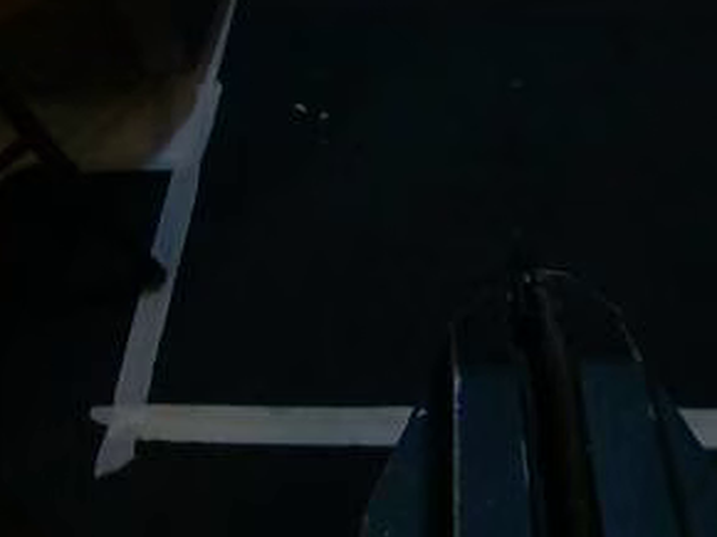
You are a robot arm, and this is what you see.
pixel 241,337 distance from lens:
0.93 m.
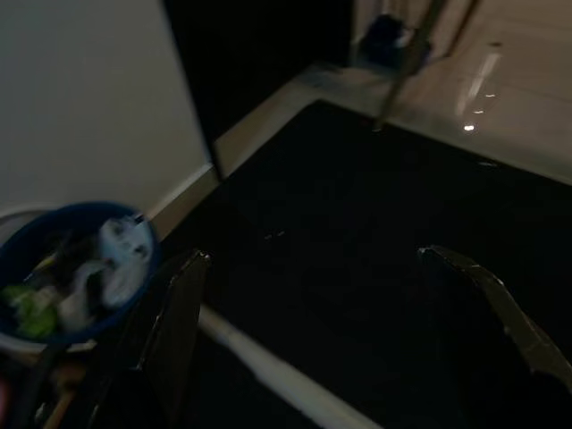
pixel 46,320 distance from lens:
0.68 m.
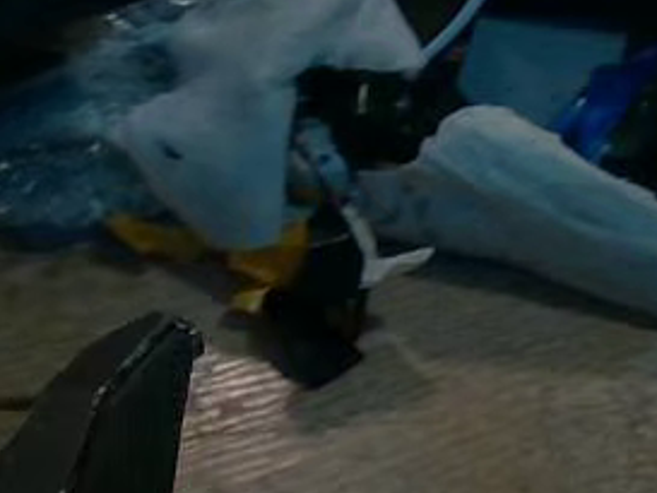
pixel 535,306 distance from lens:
0.24 m.
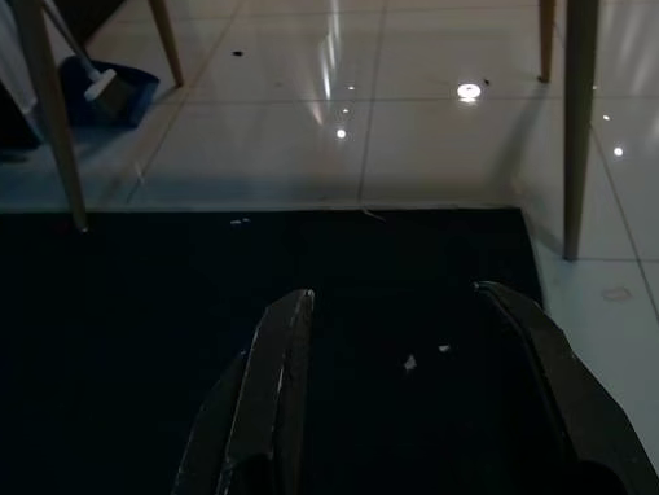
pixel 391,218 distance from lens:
1.13 m.
